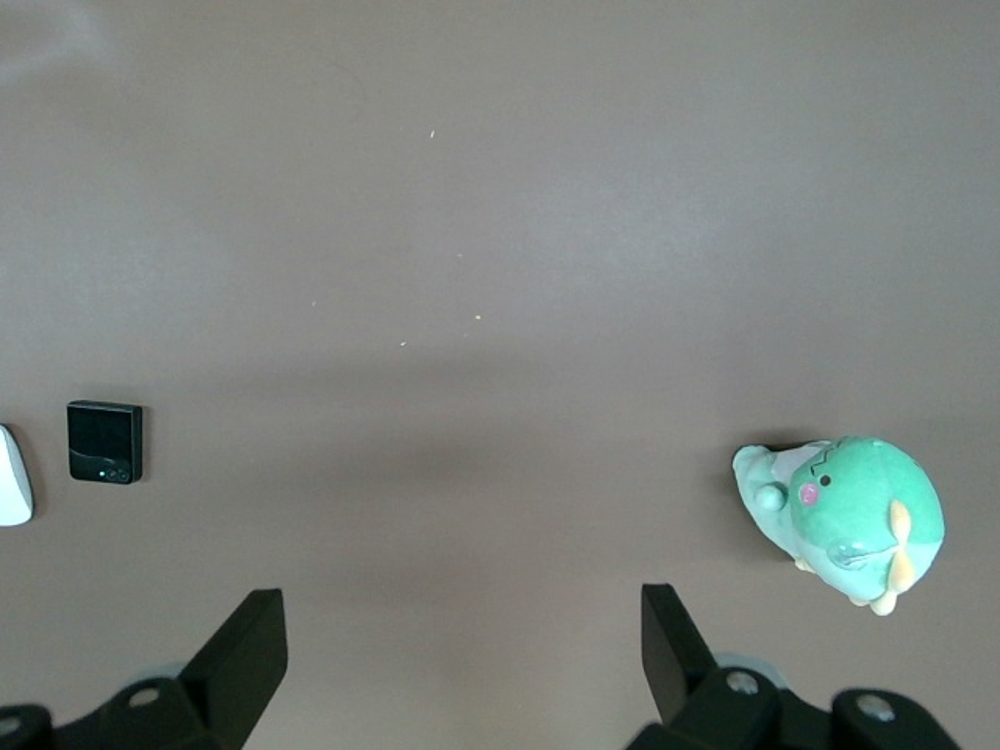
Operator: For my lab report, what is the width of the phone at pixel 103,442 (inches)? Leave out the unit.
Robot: 3.0
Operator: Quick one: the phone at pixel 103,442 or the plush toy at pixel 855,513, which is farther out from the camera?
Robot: phone
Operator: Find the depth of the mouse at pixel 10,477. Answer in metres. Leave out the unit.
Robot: 0.639
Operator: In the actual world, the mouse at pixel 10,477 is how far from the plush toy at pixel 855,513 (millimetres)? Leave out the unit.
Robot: 808
